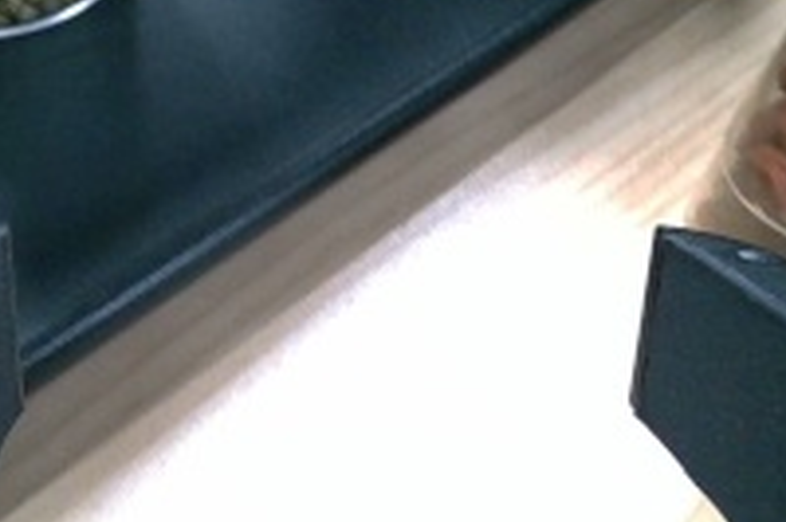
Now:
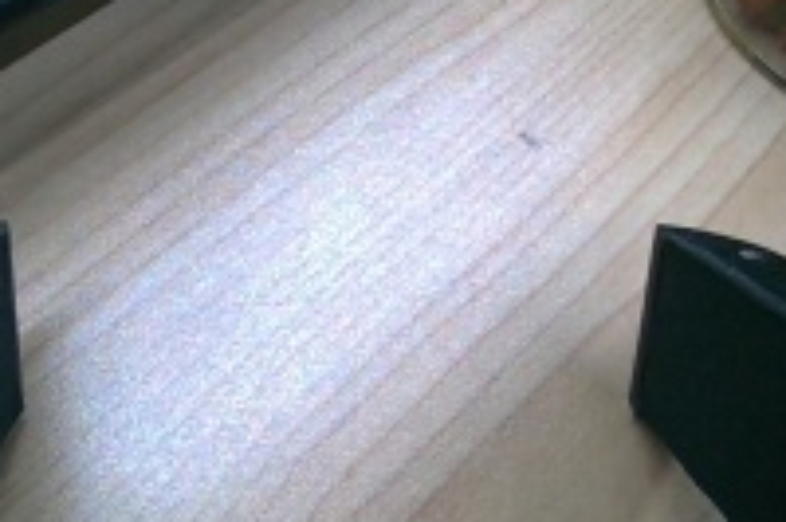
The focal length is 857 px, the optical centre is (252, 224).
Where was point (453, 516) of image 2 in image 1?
out of view
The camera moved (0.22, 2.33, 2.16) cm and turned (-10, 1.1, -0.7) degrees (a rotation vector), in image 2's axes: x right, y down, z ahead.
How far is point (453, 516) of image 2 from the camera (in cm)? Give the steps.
In image 1: out of view, so can't triangulate
Estimated depth ≈ 9.6 cm
